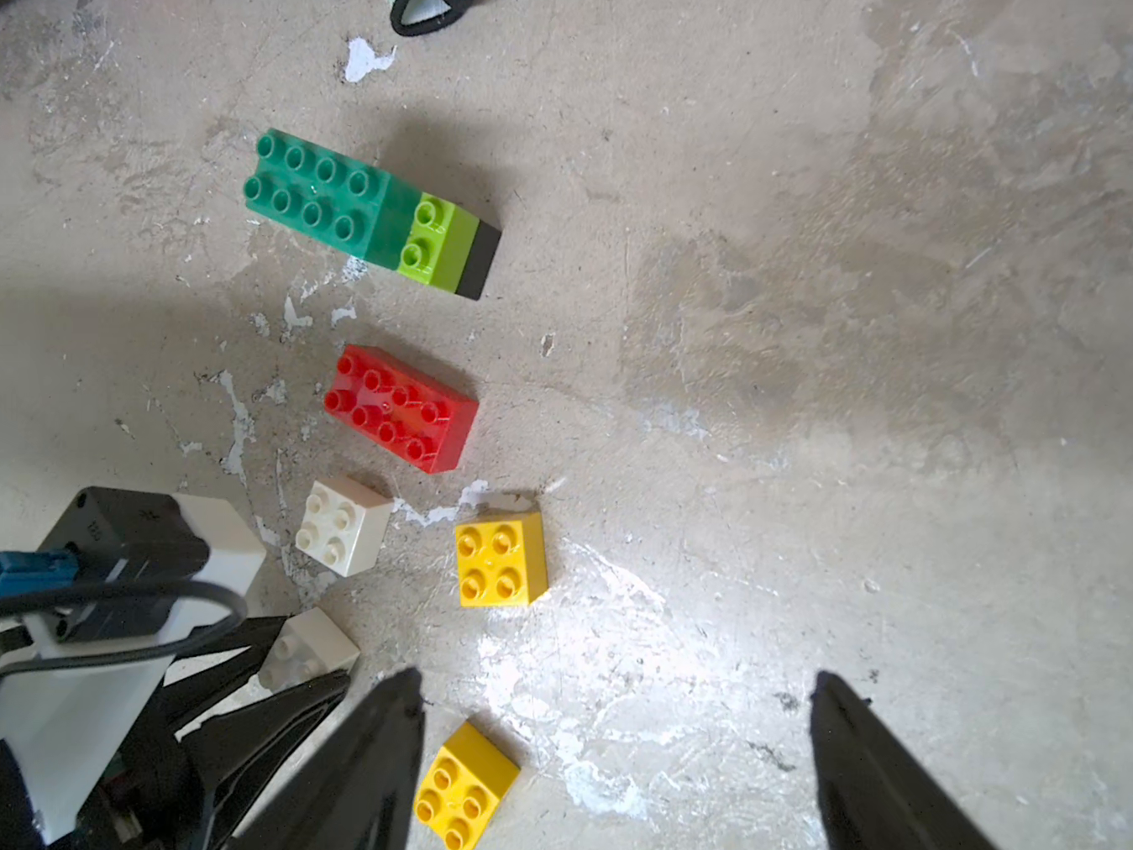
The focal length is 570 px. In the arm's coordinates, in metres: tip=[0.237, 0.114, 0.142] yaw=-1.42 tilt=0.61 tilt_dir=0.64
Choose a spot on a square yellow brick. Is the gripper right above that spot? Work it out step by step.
Square yellow brick: pixel (471, 777)
Spot straight below the gripper: (715, 546)
Offset right in the image ≈ -0.098 m
Offset up in the image ≈ -0.090 m
Image right, in the arm's axes = (cos(yaw), sin(yaw)) = (cos(-1.42), sin(-1.42)) = (0.150, -0.989)
Image up, in the arm's axes = (-sin(yaw), cos(yaw)) = (0.989, 0.150)
Move = offset right · image right + offset up · image up = -0.098 · (0.150, -0.989) + (-0.090) · (0.989, 0.150) = (-0.104, 0.083) m
Goal = tip + move = (0.237, 0.114) + (-0.104, 0.083) = (0.133, 0.197) m
Length of the move = √((-0.104)² + 0.083²) = 0.133 m
Lined up (within 0.02 m)? 0.133 ≥ 0.02, so no
